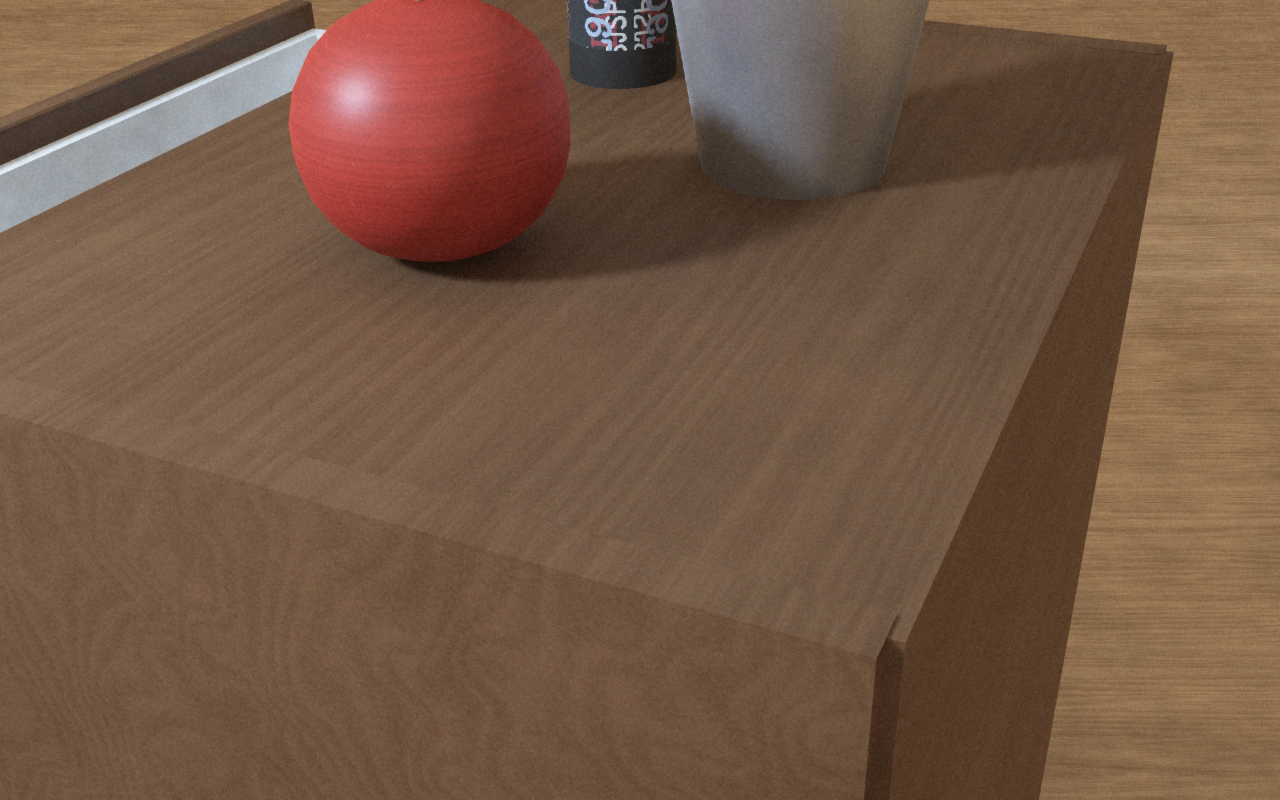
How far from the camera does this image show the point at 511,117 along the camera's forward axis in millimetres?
367

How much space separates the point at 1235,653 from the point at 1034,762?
1.184 ft

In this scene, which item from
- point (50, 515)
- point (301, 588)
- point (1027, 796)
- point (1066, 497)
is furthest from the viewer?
point (1027, 796)

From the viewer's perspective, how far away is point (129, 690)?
14.59 inches

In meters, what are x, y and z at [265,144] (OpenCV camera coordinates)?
(-0.132, -0.090, 0.492)

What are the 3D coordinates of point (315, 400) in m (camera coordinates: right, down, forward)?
(-0.079, 0.000, 0.339)

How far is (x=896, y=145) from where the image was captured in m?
0.480

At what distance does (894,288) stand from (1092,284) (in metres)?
0.100

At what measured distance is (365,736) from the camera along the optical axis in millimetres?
335

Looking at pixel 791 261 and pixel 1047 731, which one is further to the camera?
pixel 1047 731

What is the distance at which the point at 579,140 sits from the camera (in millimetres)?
490

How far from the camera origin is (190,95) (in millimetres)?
641

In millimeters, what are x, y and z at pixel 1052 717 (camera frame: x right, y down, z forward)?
(219, 169, 741)

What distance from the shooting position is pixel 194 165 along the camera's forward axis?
47.6cm

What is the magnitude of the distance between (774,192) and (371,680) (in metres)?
0.204

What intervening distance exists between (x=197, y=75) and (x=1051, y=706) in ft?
1.716

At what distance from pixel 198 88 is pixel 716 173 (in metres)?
0.308

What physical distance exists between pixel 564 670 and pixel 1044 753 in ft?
1.710

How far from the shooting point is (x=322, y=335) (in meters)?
0.368

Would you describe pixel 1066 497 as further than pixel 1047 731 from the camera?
No

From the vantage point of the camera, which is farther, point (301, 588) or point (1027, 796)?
point (1027, 796)

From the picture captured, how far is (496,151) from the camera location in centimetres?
36.6

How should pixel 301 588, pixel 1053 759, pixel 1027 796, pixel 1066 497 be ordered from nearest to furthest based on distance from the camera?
pixel 301 588 < pixel 1066 497 < pixel 1027 796 < pixel 1053 759
